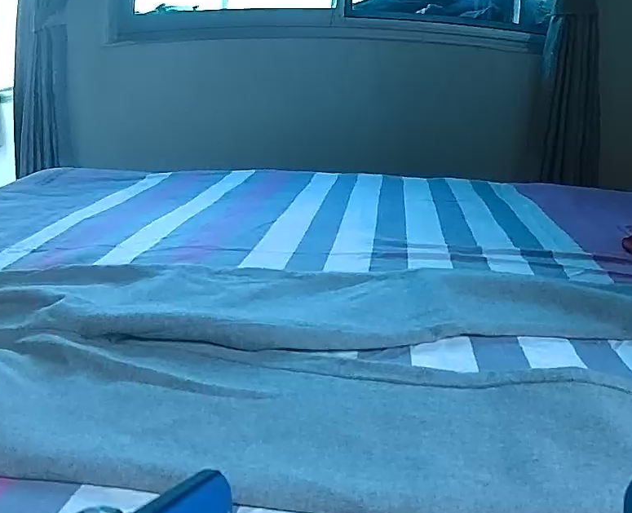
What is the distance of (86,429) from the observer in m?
0.356

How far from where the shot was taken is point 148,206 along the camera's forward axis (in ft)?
3.511

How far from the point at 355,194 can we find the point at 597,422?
869mm

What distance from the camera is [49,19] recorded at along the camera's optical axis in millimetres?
1851

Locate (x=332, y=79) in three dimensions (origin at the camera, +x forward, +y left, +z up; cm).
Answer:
(198.0, -3.8, 59.0)

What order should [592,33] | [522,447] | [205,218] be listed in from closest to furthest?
[522,447], [205,218], [592,33]

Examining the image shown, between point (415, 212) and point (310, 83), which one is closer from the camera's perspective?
point (415, 212)

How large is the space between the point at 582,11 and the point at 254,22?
42.72 inches

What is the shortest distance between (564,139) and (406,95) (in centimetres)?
54.9

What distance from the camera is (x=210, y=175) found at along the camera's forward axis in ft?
4.555

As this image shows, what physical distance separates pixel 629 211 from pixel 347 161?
106.3 cm

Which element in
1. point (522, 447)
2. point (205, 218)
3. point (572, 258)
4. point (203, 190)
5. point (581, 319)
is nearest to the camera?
point (522, 447)

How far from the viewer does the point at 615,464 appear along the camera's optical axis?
30.4 cm

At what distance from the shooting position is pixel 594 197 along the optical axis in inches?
49.14

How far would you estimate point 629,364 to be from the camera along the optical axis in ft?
1.480

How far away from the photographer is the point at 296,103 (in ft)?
6.554

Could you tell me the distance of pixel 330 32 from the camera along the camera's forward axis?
6.431 feet

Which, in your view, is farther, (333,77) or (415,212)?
(333,77)

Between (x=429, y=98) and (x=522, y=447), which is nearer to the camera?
(x=522, y=447)

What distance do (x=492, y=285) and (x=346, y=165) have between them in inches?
58.70

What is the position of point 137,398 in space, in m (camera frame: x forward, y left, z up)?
(0.396, 0.124, -0.092)

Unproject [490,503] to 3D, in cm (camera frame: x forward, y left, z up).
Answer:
(28.3, -8.7, -12.6)

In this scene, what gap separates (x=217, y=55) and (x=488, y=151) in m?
0.978
